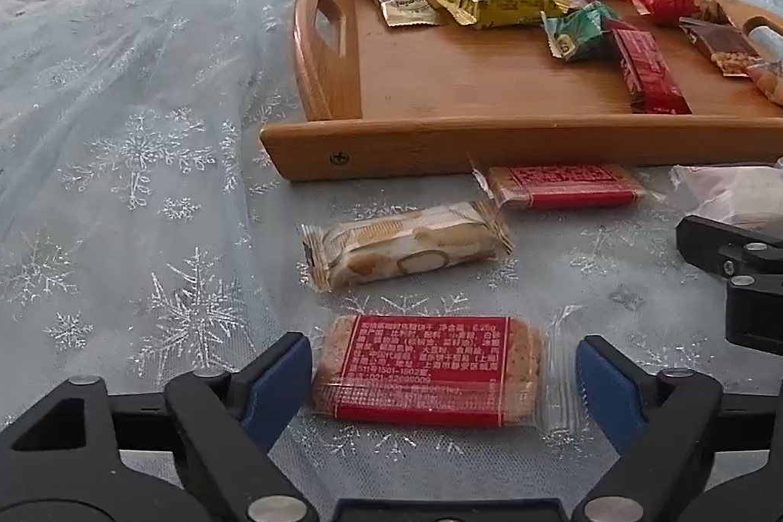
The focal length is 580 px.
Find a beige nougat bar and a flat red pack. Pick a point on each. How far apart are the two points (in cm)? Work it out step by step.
Beige nougat bar: pixel (403, 243), depth ≈ 19.2 cm
Flat red pack: pixel (561, 186), depth ≈ 22.7 cm
Difference across the image ≈ 6.3 cm
Depth difference = 22.7 − 19.2 = 3.5 cm
Total distance = √(difference across the image² + depth difference²) = √(6.3² + 3.5²) = 7.2 cm
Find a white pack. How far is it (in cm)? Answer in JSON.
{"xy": [741, 194], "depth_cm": 21.7}
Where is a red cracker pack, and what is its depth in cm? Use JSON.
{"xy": [428, 371], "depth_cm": 15.5}
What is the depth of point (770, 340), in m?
0.14
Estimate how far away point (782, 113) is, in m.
0.31
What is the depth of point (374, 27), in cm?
36.7
